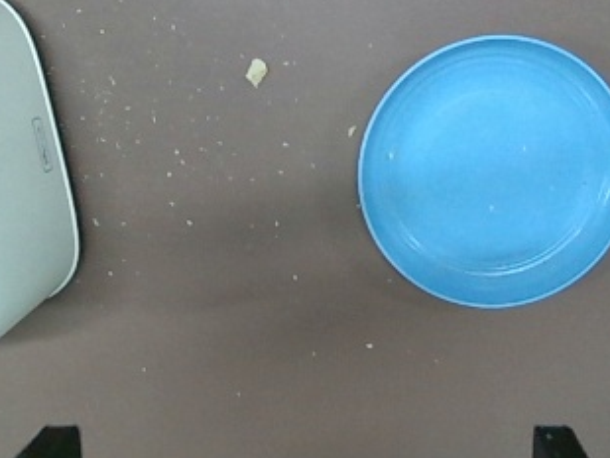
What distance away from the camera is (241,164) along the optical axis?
1.858 ft

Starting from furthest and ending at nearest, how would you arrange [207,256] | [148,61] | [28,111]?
[207,256], [148,61], [28,111]

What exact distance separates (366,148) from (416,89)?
55mm

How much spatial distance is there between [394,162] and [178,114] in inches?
6.36

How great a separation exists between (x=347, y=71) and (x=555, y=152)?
164mm

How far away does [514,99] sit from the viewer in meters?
0.54

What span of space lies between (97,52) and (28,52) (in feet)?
0.15

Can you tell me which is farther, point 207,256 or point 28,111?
point 207,256

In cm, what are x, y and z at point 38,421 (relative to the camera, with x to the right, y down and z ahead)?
(-20.9, 15.0, 63.2)

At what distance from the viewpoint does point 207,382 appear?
61.5cm

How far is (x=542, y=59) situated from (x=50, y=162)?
0.35m

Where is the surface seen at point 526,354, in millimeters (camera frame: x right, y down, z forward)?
(173, 97, 595)

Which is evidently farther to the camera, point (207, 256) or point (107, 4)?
point (207, 256)

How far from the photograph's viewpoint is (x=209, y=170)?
569mm

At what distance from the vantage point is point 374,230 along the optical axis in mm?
553

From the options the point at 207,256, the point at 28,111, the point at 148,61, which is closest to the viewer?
the point at 28,111

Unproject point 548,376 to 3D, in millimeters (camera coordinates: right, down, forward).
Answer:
(191, 115, 598)

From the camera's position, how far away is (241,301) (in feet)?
1.95

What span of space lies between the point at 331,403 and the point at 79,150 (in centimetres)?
27.4

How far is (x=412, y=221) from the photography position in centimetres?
56.4

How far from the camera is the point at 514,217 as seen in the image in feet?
1.84

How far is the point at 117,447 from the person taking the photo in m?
0.64

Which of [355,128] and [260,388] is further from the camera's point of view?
[260,388]
